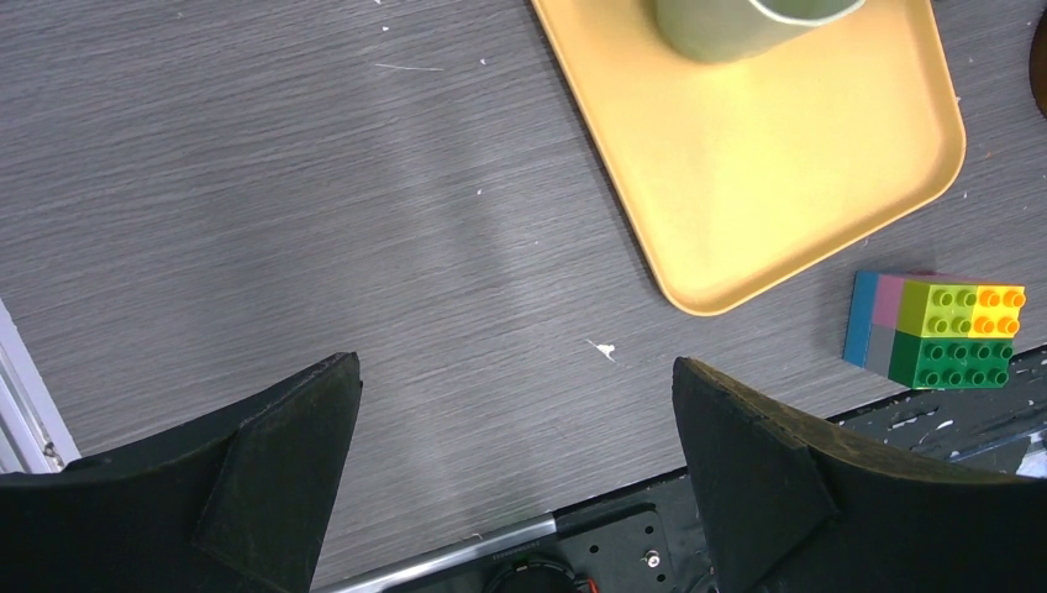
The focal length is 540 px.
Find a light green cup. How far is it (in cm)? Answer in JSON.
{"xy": [717, 30], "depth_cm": 27.0}
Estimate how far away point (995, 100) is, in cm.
35.0
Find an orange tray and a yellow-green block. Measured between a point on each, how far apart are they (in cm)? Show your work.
Orange tray: pixel (775, 151), depth ≈ 33.5 cm
Yellow-green block: pixel (936, 309), depth ≈ 30.8 cm
Gap in the image plane ≈ 12.8 cm
Depth gap = 33.5 − 30.8 = 2.7 cm
Total distance = √(gap in the image plane² + depth gap²) = √(12.8² + 2.7²) = 13.1 cm
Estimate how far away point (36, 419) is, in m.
0.31
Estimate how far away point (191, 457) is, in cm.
7.5
